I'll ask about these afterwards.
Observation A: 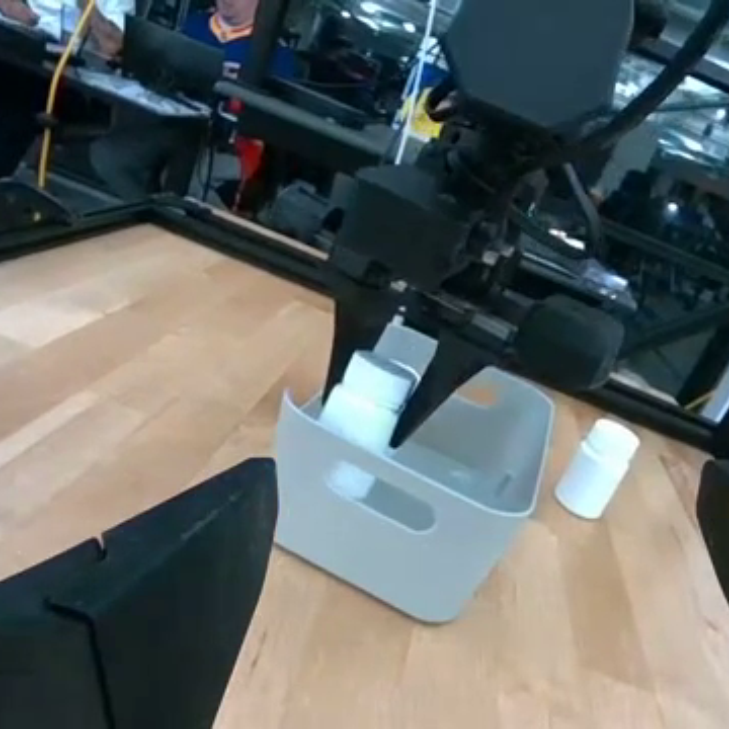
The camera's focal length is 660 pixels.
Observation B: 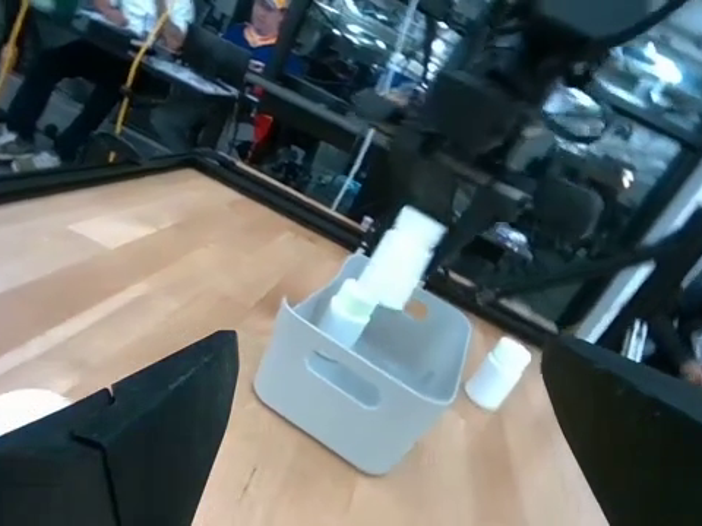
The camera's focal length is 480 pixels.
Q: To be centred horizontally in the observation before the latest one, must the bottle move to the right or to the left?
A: left
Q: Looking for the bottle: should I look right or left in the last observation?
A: right
